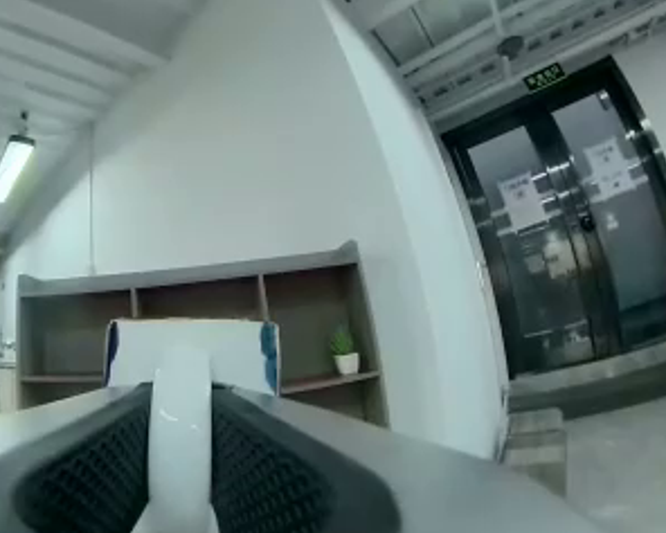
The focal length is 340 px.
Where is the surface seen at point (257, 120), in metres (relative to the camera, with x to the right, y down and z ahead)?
(-0.268, -0.576, 1.249)

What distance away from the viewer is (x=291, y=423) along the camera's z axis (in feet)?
0.28

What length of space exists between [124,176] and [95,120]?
868mm

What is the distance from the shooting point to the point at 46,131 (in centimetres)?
187.3

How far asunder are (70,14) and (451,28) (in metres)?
2.63

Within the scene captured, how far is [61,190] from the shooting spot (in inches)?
88.31

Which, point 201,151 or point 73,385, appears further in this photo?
point 201,151

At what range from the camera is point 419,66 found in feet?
8.22

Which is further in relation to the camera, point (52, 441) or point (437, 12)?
point (437, 12)

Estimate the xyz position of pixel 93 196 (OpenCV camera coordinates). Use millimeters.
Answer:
(-1632, -465, 1909)

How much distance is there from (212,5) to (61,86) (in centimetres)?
123.6

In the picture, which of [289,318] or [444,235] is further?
[444,235]

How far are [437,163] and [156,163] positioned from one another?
167.9 centimetres

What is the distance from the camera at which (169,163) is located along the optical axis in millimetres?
1498

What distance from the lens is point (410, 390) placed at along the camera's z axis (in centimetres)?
95.8

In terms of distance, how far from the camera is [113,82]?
174.2 cm

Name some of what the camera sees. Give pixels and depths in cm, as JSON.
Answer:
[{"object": "cup", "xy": [194, 358], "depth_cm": 10.6}]

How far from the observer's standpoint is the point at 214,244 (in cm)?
132.2
